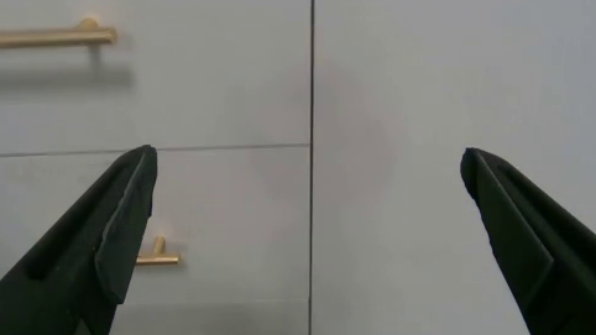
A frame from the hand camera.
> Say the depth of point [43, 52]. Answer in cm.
29.1cm
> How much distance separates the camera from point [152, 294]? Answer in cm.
50.3cm
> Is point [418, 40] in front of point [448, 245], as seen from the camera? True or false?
True
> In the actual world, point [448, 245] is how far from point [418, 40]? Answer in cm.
27.9cm
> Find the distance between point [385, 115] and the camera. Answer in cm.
36.0cm
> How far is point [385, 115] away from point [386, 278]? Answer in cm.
26.0cm
